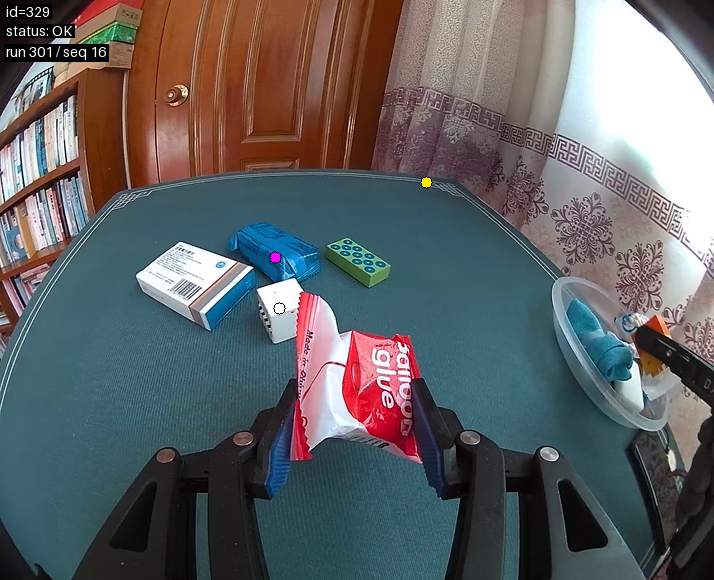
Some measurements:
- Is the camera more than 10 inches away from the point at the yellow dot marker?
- Yes
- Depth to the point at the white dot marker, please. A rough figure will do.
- 7 inches
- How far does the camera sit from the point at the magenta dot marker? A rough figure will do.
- 9 inches
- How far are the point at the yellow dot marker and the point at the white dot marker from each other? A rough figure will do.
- 19 inches
